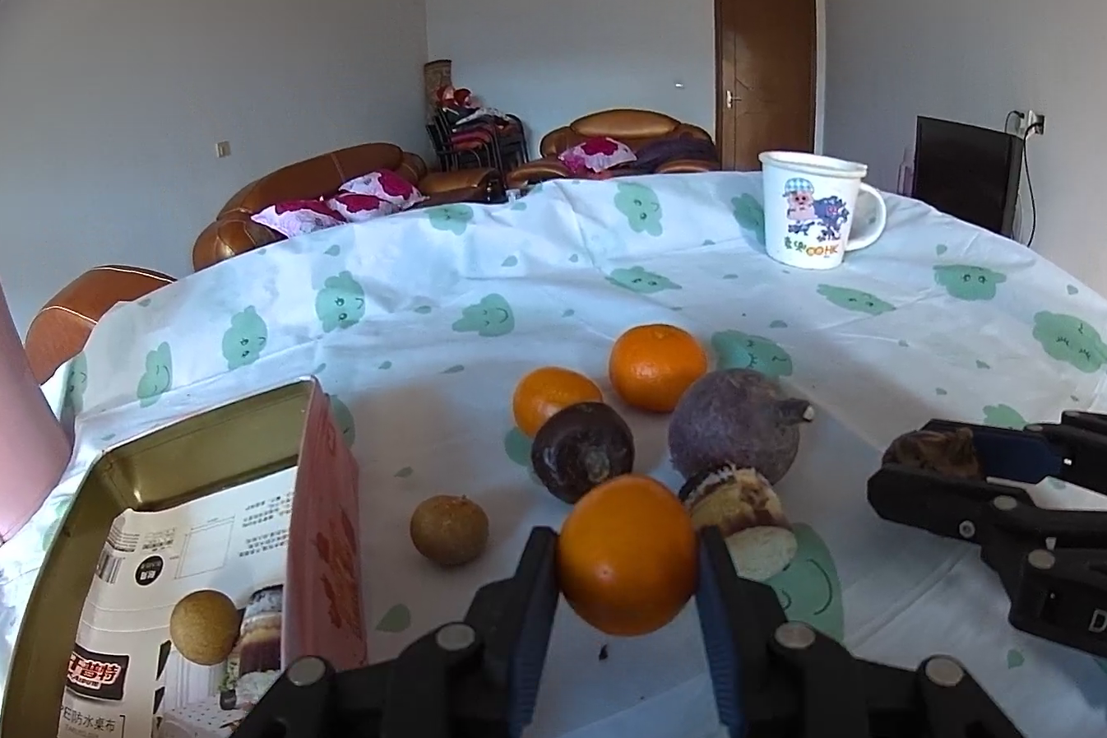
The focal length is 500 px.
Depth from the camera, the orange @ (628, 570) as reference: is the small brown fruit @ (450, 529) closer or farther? farther
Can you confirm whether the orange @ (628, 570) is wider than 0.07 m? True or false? false
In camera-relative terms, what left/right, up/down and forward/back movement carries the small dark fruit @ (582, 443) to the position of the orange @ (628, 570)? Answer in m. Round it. right by 0.02 m, then down by 0.02 m, then back by 0.08 m
